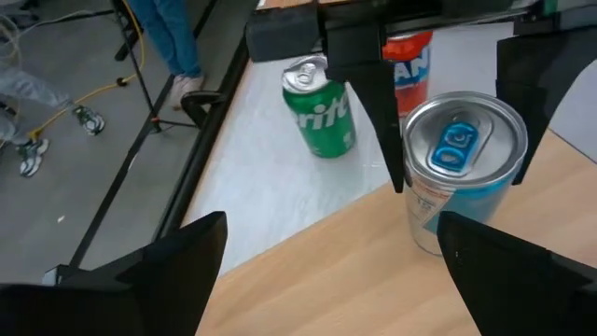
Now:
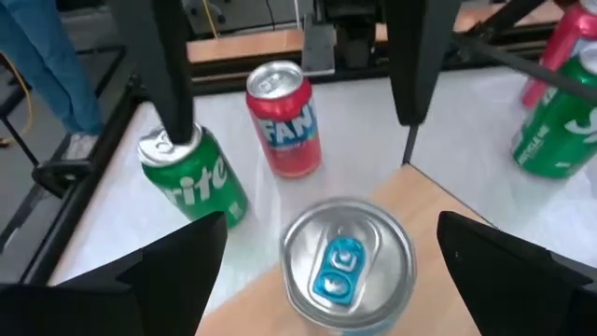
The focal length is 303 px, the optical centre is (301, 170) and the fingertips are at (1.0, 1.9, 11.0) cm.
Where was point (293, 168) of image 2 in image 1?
[401, 107]
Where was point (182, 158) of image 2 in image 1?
[317, 88]
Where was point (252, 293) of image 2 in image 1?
[362, 205]
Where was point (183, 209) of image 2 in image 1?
[305, 134]
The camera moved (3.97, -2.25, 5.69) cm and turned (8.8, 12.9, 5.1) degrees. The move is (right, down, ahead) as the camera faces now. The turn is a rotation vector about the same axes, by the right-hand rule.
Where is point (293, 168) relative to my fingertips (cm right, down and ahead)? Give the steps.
In image 1: (401, 107)
Lens distortion: small
With the camera's turn undone = (401, 107) rotated by (-8.8, -12.9, -5.1) degrees = (325, 151)
Disparity in x = 325 - 293 = 32 px
Pixels from centre = 325 - 301 = 24 px
Depth = (focal length × move right - pixels from centre × move ahead) / disparity = (303 × 3.97 - 24 × 5.69) / 32 = (1202.91 - 136.56) / 32 = 1066.35 / 32 = 33.3 cm
Right of the camera = (x - centre x) × depth / focal length = (293 - 301) × 33.3 / 303 = -0.9 cm
Down from the camera = (y - centre y) × depth / focal length = (168 - 170) × 33.3 / 303 = -0.2 cm
Offset = (right, down, depth) - fingertips = (-0.9, -0.2, 33.3) - (1.0, 1.9, 11.0) = (-1.9, -2.1, 22.3) cm
Would the fingertips close on that exact spot? no
